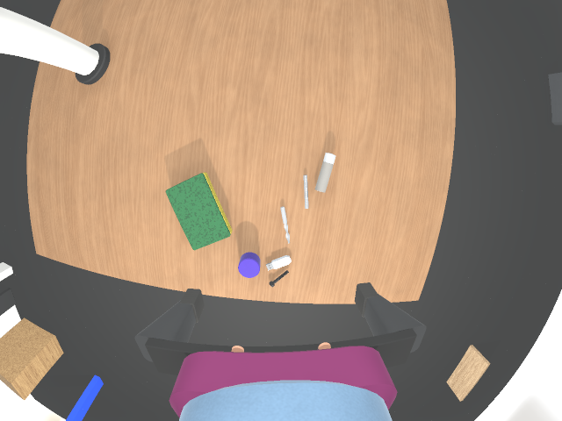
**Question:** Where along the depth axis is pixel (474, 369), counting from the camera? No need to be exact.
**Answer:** 1.38 m

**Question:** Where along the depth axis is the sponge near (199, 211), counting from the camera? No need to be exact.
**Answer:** 0.38 m

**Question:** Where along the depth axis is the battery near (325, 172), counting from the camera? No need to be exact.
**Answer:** 0.38 m

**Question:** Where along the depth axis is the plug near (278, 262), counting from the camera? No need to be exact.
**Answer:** 0.42 m

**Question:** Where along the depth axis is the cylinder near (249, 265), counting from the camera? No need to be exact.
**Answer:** 0.40 m

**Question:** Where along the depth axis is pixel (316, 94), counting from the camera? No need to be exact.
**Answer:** 0.37 m

